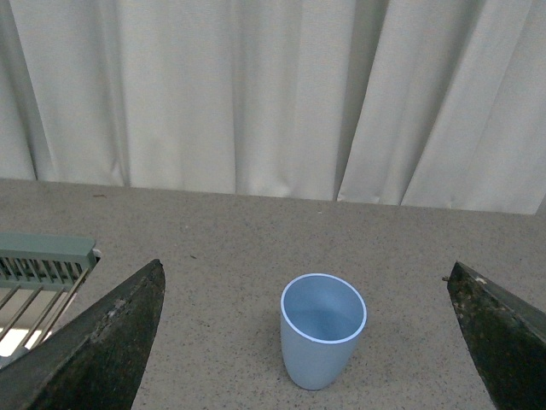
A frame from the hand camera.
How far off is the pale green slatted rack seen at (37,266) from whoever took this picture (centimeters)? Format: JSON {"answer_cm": 50.0}
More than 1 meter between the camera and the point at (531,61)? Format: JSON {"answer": false}
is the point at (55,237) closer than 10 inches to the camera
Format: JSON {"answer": false}
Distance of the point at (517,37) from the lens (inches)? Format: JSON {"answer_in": 19.0}
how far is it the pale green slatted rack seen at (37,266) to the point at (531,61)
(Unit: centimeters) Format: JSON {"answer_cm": 80.1}
